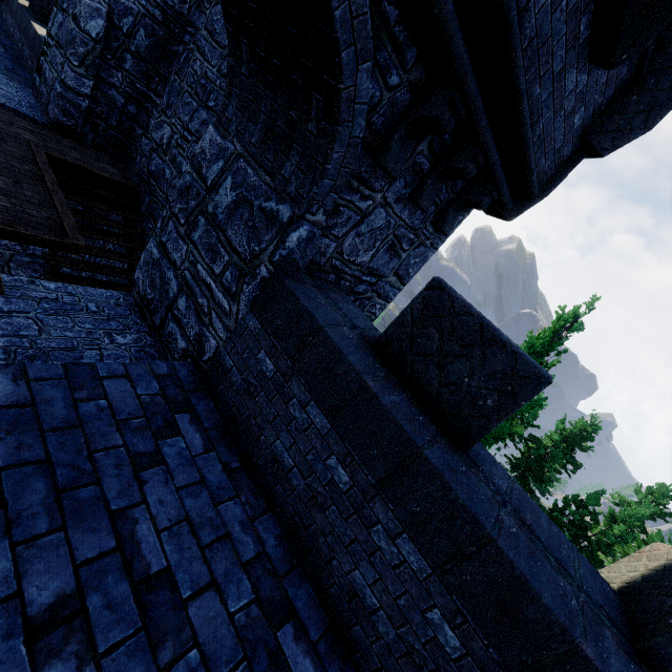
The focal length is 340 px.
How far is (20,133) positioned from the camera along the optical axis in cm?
661

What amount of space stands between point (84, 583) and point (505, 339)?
3.49 meters

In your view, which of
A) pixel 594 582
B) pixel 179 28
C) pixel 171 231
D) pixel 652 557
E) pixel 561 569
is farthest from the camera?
pixel 179 28

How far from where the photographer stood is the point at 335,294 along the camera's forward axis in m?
4.20

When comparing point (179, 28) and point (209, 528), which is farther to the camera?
point (179, 28)

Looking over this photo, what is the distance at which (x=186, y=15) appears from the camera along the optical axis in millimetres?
7582

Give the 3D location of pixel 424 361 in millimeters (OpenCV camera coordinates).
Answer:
(858, 249, 3248)

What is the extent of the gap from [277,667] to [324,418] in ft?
5.93

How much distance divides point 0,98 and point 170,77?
11.6ft

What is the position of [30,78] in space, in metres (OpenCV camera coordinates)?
(-8.45, -7.14, 9.30)

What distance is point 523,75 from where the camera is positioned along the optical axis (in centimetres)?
302

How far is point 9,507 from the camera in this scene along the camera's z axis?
2160 mm

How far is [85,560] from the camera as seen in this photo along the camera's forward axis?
2.22m

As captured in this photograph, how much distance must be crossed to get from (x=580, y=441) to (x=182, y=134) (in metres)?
37.7

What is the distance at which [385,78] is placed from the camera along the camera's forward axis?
2.86 m

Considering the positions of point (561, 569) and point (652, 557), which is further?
point (652, 557)

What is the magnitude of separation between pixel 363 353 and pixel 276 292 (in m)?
1.11

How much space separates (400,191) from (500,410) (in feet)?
8.98

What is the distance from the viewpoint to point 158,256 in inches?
188

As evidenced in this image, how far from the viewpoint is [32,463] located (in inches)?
94.8

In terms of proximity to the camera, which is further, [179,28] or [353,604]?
[179,28]

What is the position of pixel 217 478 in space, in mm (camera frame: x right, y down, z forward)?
(-1141, 1375, 3246)

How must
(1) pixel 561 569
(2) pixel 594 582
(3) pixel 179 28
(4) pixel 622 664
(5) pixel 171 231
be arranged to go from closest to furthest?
(4) pixel 622 664, (1) pixel 561 569, (2) pixel 594 582, (5) pixel 171 231, (3) pixel 179 28
